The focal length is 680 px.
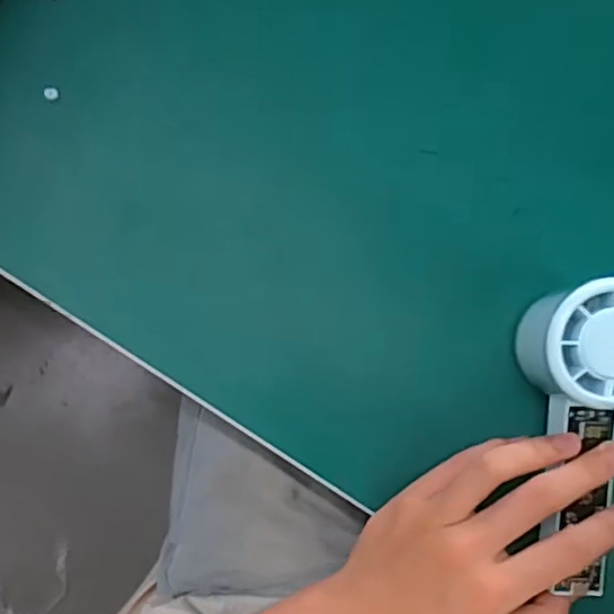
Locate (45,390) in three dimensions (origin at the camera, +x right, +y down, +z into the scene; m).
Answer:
(-0.412, 0.141, 1.093)

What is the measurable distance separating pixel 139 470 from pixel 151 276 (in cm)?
77.3

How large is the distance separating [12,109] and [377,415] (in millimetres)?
244

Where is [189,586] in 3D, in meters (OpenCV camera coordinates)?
(-0.093, 0.223, 0.514)

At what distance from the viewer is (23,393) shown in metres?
1.098

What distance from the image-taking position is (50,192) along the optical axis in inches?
14.89

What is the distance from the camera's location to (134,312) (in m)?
0.371

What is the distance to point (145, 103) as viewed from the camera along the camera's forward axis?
38.4 cm

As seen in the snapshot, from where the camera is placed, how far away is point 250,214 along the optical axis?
38.0 centimetres

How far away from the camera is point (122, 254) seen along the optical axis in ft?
1.233

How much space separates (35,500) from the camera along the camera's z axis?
3.504 ft

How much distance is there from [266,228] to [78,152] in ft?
0.343

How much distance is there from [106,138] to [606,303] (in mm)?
264

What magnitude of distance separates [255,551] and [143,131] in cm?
30.7

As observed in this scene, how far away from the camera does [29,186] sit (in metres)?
0.377

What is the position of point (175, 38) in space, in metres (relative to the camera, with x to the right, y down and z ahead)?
(-0.067, -0.132, 0.387)

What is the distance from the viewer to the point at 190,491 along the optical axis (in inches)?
22.28
